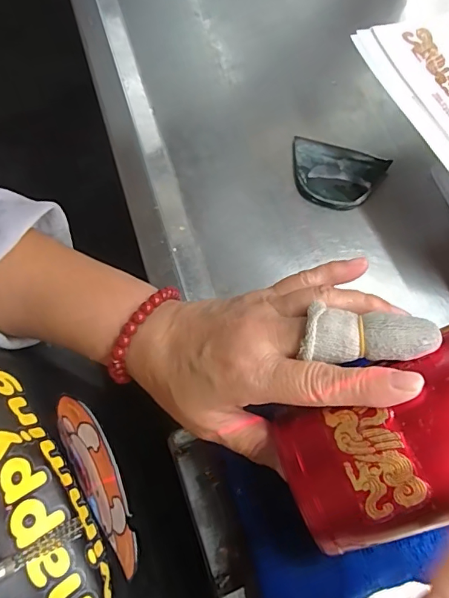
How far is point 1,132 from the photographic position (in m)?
1.036

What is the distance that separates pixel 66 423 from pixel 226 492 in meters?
0.113

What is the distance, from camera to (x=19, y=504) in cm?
20.8

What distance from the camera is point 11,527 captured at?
0.203 m

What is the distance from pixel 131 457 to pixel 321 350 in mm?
225

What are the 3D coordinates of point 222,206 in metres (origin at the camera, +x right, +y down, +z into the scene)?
(-0.001, -0.078, 0.382)

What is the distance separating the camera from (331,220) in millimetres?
376

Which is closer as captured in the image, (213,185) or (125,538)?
(125,538)

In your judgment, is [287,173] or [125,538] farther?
[287,173]

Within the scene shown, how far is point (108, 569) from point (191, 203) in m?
0.257

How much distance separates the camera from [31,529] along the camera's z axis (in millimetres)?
209

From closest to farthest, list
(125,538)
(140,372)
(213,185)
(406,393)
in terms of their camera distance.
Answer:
(406,393) < (140,372) < (125,538) < (213,185)

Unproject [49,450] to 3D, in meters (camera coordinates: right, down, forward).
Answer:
(-0.088, 0.076, 0.240)

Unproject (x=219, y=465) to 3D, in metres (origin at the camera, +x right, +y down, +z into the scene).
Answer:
(-0.002, 0.106, 0.301)

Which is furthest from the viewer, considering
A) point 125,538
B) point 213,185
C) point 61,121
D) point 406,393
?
point 61,121

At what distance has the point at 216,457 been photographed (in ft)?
0.992

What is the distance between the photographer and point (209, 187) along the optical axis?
38.8 cm

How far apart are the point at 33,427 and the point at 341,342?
0.162 meters

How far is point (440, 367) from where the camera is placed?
0.223 metres

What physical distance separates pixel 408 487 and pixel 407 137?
32.1 centimetres

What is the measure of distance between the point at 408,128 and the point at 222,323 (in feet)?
0.946

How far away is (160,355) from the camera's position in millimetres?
256
